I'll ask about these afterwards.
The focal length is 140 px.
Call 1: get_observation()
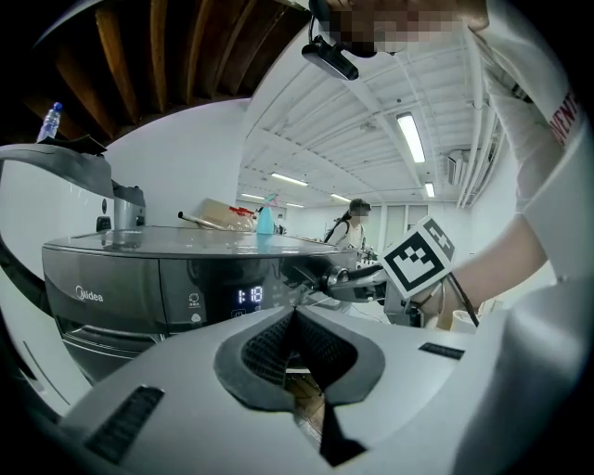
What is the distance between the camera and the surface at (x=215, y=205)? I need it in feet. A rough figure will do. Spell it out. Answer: four feet
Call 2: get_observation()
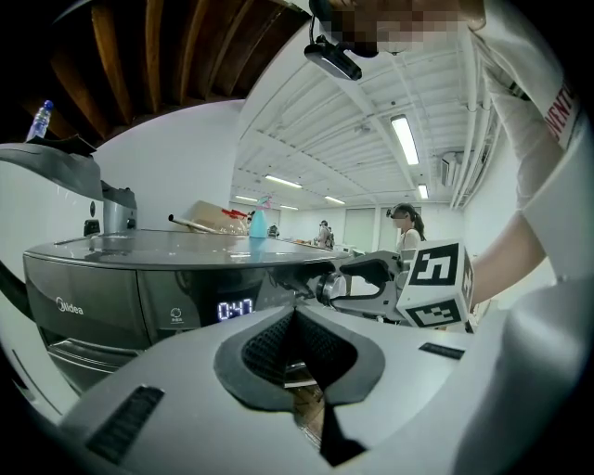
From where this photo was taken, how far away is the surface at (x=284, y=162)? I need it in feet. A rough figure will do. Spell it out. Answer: eleven feet
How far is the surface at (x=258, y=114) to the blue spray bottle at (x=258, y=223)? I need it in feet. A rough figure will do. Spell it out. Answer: six feet
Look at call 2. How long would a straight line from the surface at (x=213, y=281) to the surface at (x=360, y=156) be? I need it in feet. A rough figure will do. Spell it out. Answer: eleven feet
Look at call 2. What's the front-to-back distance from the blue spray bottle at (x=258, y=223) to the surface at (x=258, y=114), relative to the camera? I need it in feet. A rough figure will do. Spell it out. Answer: three feet
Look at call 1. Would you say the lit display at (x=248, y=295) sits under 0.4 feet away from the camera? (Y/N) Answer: N
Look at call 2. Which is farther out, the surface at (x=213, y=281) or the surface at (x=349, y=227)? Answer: the surface at (x=349, y=227)
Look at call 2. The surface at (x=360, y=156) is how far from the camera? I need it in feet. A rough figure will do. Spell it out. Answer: eight feet
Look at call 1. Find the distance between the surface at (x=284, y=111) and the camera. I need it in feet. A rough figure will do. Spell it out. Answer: five feet
